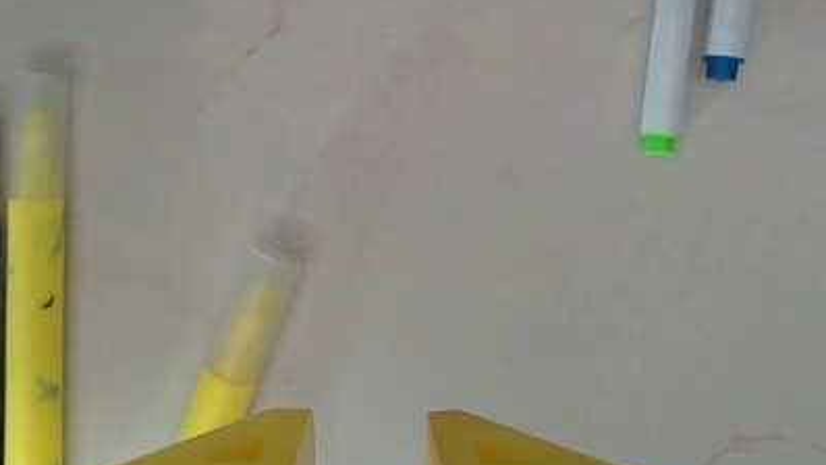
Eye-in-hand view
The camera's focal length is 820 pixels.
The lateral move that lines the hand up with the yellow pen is 3.5 centimeters to the left.
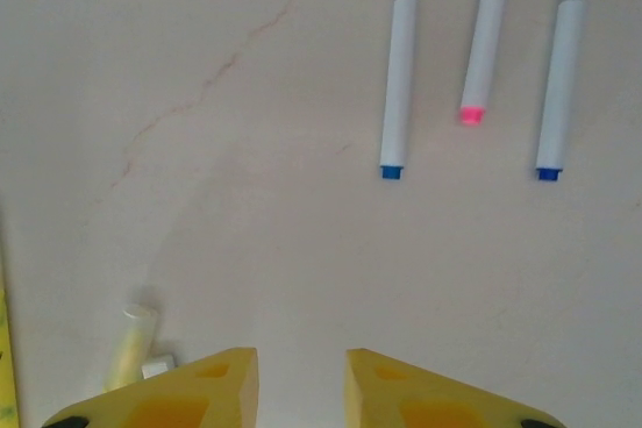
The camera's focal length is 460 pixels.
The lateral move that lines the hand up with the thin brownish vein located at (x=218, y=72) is 3.6 centimeters to the left.
